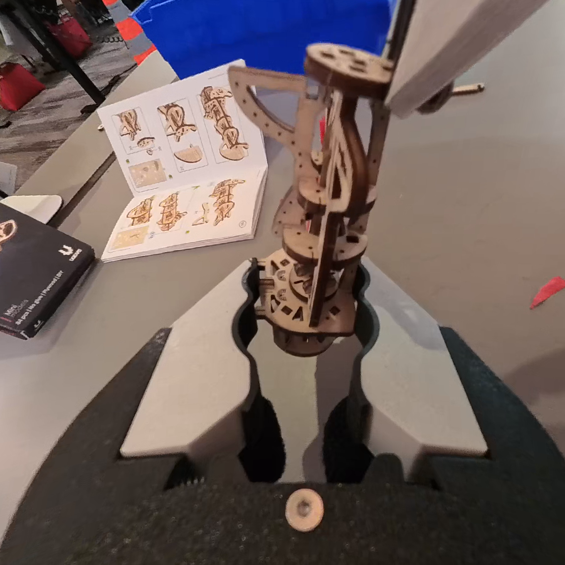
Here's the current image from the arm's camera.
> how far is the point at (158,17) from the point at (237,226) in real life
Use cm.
29.0 centimetres
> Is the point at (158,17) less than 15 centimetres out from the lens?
no
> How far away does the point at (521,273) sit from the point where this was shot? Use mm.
163 millimetres
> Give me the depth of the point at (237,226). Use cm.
26.7 centimetres
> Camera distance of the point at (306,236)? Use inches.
3.9 inches
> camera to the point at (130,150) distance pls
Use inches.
13.6 inches
